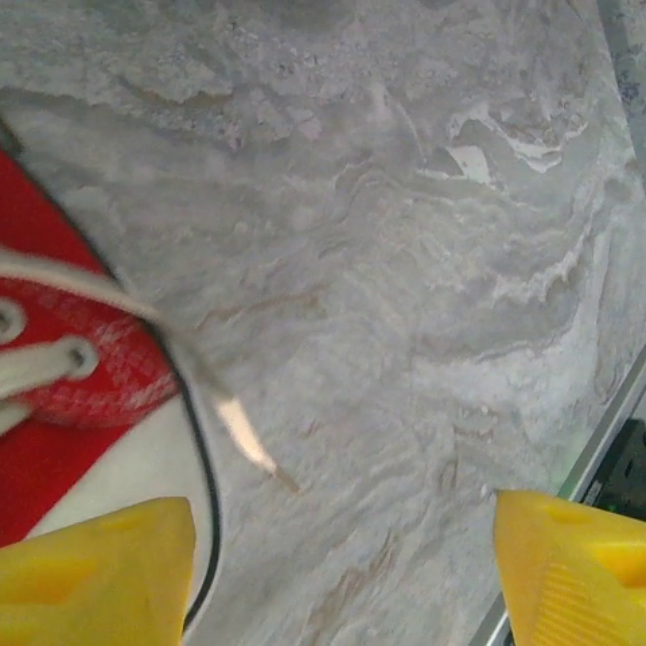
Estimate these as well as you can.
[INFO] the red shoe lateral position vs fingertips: 6.1 centimetres left.
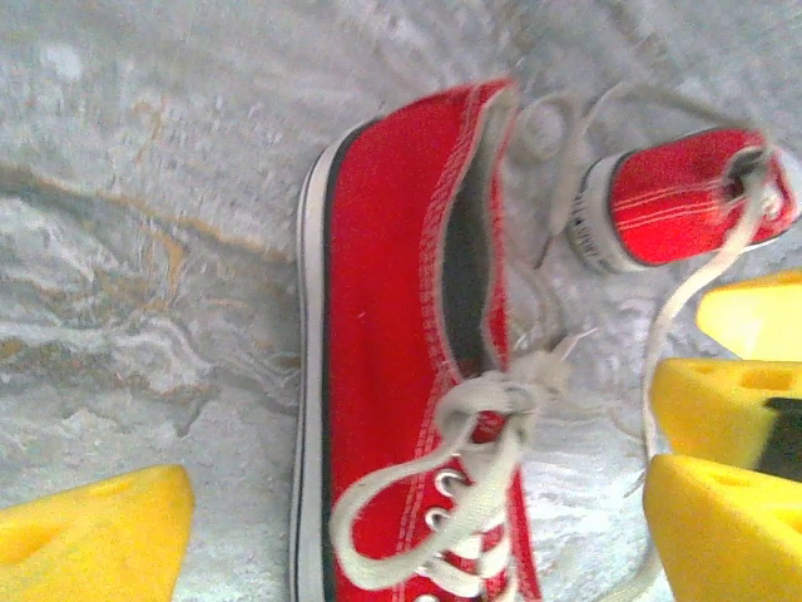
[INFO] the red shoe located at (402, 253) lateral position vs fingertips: 0.3 centimetres left.
